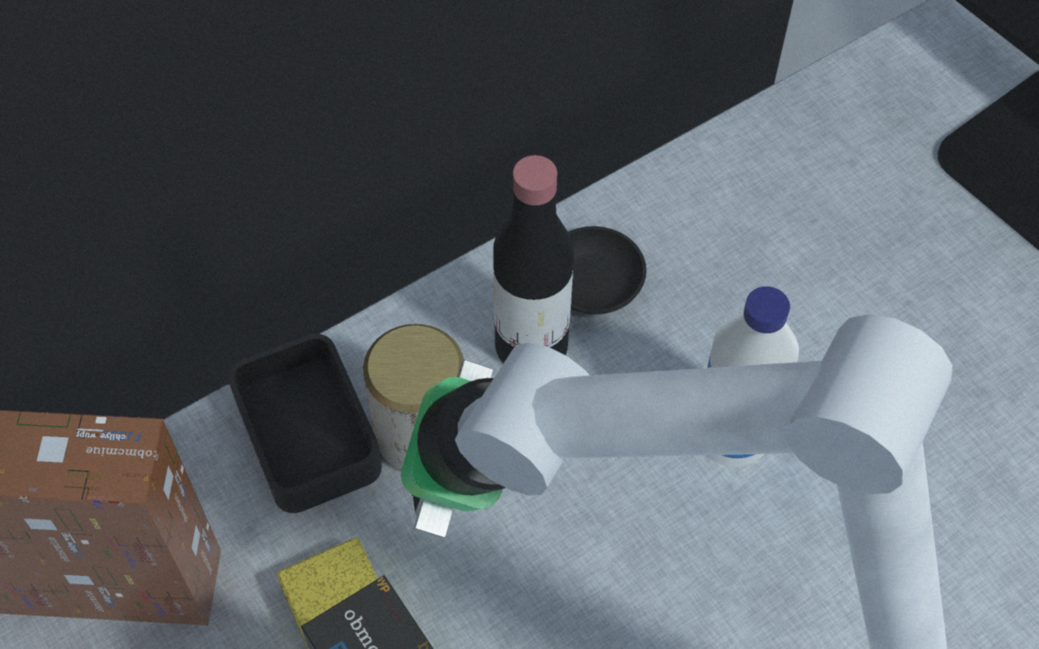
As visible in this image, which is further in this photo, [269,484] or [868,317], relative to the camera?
[269,484]

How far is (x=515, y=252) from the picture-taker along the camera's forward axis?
1.06 meters

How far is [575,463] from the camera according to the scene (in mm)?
1146

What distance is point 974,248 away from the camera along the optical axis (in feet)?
4.11

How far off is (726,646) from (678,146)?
0.46 m

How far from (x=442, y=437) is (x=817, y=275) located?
512 mm

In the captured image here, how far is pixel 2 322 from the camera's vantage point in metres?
1.52

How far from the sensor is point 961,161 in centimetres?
128.7

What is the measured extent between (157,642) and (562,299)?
389mm

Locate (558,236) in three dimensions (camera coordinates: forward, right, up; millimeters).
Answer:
(1054, 28, 63)

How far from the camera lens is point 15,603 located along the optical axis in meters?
1.06

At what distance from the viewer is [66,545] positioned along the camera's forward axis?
956 mm

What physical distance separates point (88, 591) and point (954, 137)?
819mm

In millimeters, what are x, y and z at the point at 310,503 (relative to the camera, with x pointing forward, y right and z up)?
(1118, -159, -136)

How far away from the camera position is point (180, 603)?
1040 mm

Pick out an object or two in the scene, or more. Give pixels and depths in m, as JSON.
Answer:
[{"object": "bowl", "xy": [605, 270], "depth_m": 1.234}, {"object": "tray", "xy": [305, 423], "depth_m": 1.159}]

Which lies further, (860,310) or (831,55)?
(831,55)

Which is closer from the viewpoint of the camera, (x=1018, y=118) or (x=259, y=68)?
(x=1018, y=118)
